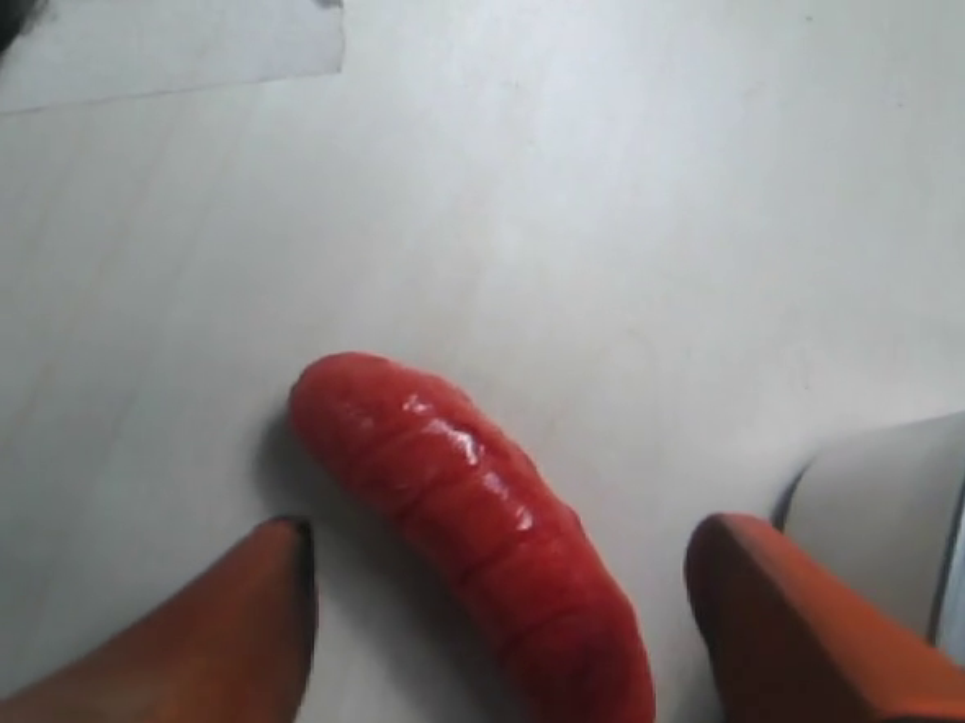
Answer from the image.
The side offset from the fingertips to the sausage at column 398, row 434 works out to two centimetres left.
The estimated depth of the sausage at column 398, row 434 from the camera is fourteen centimetres.
